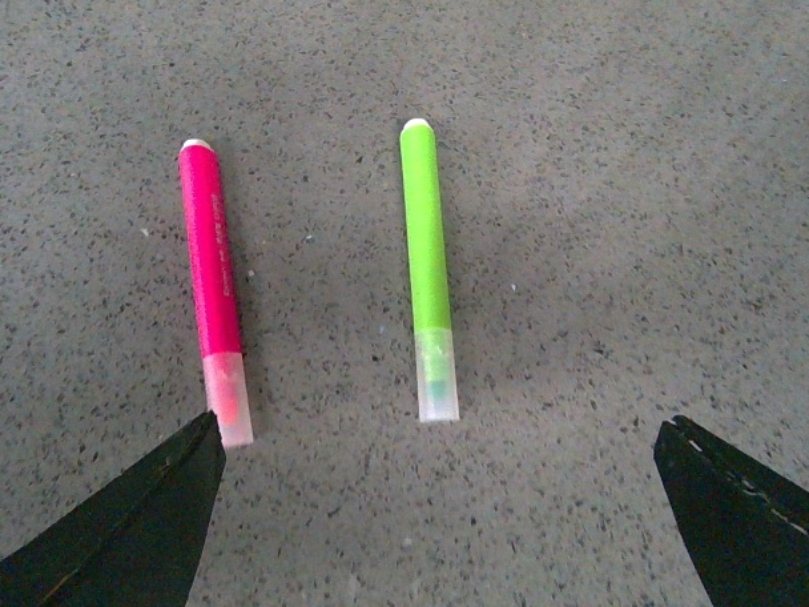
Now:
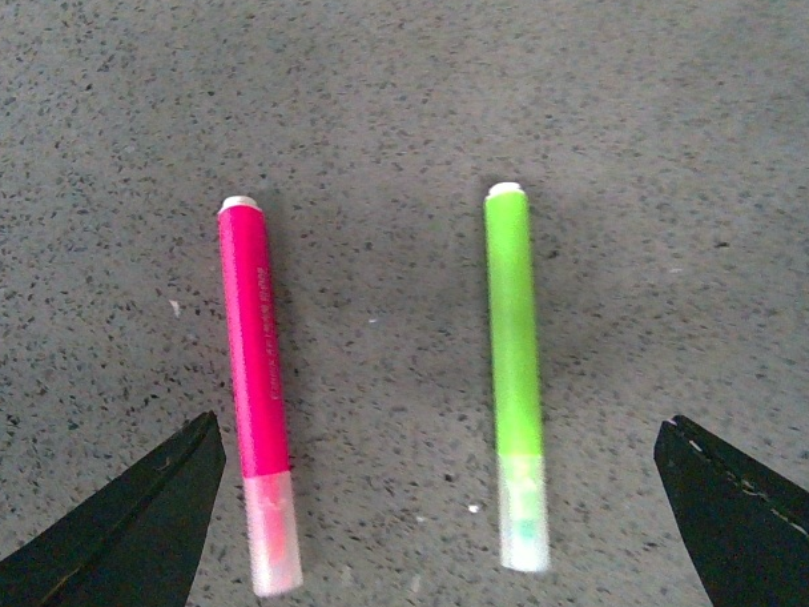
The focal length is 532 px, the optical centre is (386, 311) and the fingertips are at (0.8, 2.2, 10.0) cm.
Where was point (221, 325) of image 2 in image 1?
[183, 245]
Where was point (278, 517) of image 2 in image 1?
[231, 387]
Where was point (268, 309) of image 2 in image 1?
[220, 226]
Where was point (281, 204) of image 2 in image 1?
[232, 150]
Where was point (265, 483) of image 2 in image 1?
[219, 359]
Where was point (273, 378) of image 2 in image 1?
[225, 277]
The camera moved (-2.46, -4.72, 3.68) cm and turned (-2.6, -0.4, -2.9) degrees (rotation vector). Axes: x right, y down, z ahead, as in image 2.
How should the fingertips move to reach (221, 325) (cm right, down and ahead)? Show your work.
In image 1: (183, 245)
Lens distortion: small
Without the rotation = (183, 245) rotated by (2.6, 0.4, 2.9) degrees = (190, 210)
Disparity in y = 210 - 325 = -115 px
Pixels from centre = 210 - 311 = -101 px
Depth = (focal length * move down - pixels from centre * move ahead) / disparity = (532 * (-4.72) - (-101) * 3.68) / (-115) = (-2511.04 - (-371.68)) / (-115) = -2139.36 / (-115) = 18.6 cm
Right of the camera = (x - centre x) * depth / focal length = (221 - 386) * 18.6 / 532 = -5.8 cm
Down from the camera = (y - centre y) * depth / focal length = (325 - 311) * 18.6 / 532 = 0.5 cm
Offset = (right, down, depth) - fingertips = (-5.8, 0.5, 18.6) - (0.8, 2.2, 10.0) = (-6.6, -1.7, 8.6) cm
Is that point where the fingertips would close? no
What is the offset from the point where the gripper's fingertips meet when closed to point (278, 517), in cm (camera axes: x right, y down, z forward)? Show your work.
In image 1: (231, 387)
Lens distortion: small
Without the rotation = (231, 387) rotated by (2.6, 0.4, 2.9) degrees = (233, 355)
Disparity in y = 355 - 517 = -162 px
Pixels from centre = 355 - 311 = 44 px
Depth = (focal length * move down - pixels from centre * move ahead) / disparity = (532 * (-4.72) - 44 * 3.68) / (-162) = (-2511.04 - 161.92) / (-162) = -2672.96 / (-162) = 16.5 cm
Right of the camera = (x - centre x) * depth / focal length = (278 - 386) * 16.5 / 532 = -3.3 cm
Down from the camera = (y - centre y) * depth / focal length = (517 - 311) * 16.5 / 532 = 6.4 cm
Offset = (right, down, depth) - fingertips = (-3.3, 6.4, 16.5) - (0.8, 2.2, 10.0) = (-4.1, 4.2, 6.5) cm
Is that point where the fingertips would close? no
